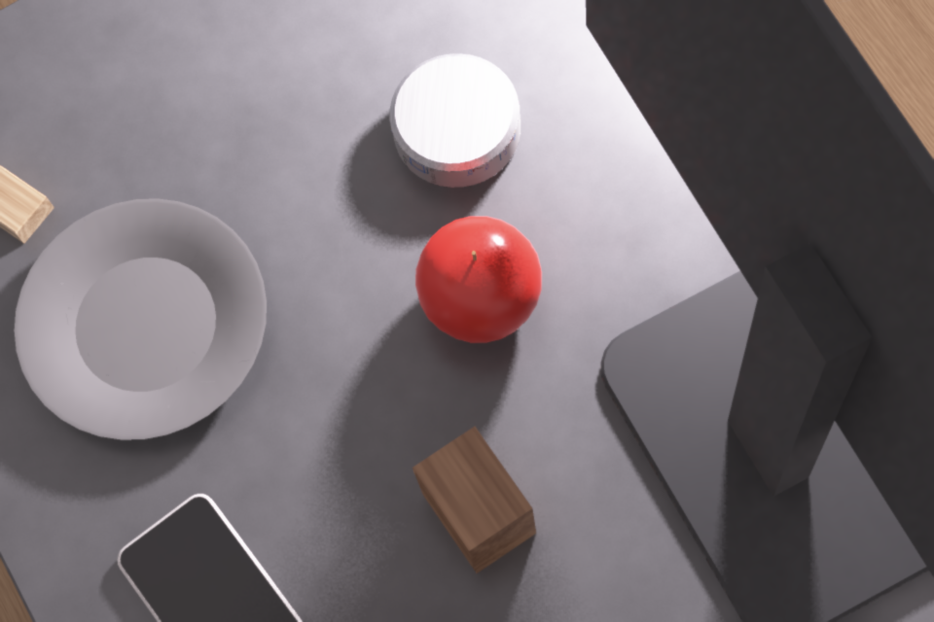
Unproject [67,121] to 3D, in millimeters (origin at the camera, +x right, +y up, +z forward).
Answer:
(-273, 129, 1225)

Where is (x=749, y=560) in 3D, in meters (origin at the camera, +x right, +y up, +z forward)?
(0.171, -0.151, 1.083)

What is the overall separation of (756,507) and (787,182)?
30.2cm

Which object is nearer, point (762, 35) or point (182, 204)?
point (762, 35)

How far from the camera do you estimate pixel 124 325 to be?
116.9cm

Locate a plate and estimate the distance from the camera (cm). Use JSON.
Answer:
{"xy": [140, 319], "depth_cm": 116.9}

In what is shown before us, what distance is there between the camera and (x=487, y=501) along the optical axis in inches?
41.25

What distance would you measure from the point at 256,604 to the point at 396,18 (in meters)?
0.413

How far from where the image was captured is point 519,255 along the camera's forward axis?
1101 millimetres

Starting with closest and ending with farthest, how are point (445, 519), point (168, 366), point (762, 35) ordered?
point (762, 35) < point (445, 519) < point (168, 366)

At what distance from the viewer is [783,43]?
76.5 cm

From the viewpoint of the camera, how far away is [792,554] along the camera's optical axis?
108.3cm

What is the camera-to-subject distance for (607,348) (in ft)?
3.724

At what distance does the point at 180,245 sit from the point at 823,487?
442 millimetres

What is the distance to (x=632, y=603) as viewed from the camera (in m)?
1.090

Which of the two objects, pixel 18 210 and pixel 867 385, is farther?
pixel 18 210

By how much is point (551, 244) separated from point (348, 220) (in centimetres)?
13.5

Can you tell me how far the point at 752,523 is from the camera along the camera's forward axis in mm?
1091
